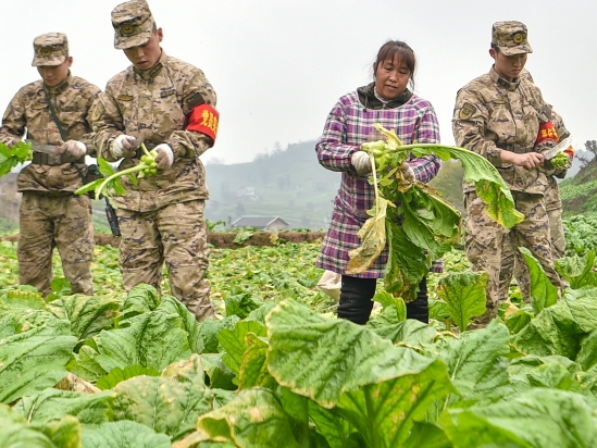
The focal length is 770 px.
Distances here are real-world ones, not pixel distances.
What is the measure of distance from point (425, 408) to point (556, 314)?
77 centimetres

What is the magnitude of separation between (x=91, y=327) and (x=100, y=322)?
0.09ft

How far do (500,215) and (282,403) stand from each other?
150cm

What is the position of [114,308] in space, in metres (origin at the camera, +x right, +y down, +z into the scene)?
(-0.46, 0.21, 1.91)

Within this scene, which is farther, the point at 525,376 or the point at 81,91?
the point at 81,91

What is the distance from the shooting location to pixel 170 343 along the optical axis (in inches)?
59.4

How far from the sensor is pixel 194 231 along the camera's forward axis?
504 cm

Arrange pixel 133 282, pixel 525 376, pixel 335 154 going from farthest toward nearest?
pixel 133 282, pixel 335 154, pixel 525 376

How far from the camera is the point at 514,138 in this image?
614 cm

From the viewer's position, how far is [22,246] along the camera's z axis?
6094mm

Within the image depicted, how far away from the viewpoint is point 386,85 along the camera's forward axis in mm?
4325

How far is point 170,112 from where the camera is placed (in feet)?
16.8

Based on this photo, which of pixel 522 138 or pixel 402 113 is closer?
pixel 402 113

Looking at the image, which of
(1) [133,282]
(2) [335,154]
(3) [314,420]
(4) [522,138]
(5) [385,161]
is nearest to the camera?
(3) [314,420]

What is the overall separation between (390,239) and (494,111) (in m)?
4.05

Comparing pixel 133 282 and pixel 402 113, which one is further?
pixel 133 282

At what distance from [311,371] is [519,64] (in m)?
5.65

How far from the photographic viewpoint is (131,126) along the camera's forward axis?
5.18 meters

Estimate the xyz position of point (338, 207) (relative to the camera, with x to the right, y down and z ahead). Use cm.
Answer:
(22, -10, 443)

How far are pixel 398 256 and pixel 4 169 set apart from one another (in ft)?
13.3

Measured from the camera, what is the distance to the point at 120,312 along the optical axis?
6.35 ft

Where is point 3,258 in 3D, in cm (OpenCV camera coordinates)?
(-503, 60, 1267)

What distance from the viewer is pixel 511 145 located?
6192 millimetres
